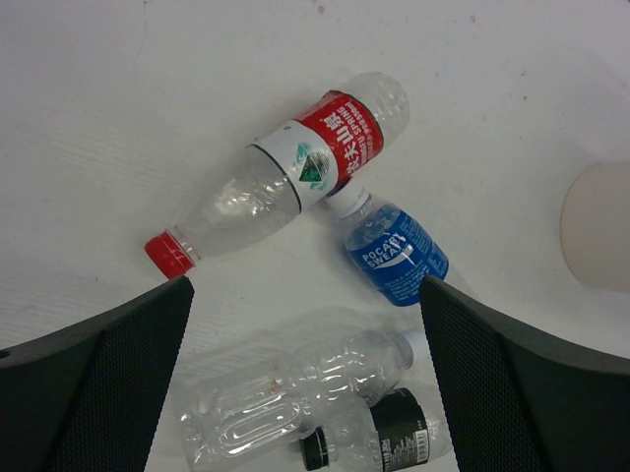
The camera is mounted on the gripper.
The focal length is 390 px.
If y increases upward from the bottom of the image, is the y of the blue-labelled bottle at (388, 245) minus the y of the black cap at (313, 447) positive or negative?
positive
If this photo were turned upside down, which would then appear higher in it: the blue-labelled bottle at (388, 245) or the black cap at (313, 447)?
the black cap
